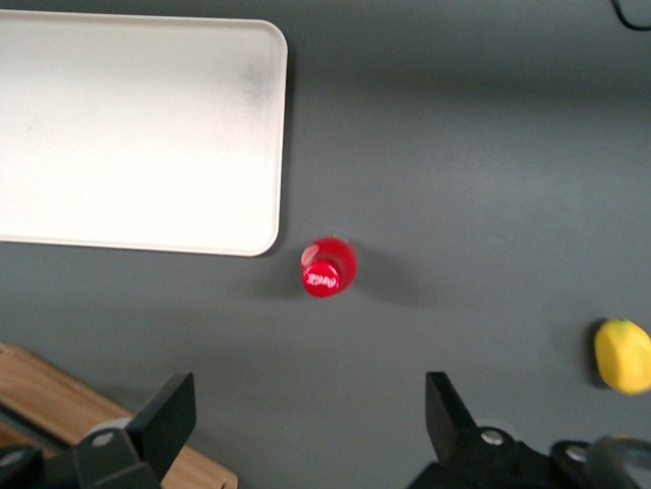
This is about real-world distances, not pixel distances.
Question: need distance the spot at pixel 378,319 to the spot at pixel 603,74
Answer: 37.9 centimeters

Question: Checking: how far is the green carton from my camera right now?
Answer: not visible

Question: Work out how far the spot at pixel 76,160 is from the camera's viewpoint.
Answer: 46.6 centimeters

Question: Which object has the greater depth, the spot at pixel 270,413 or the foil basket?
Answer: not found

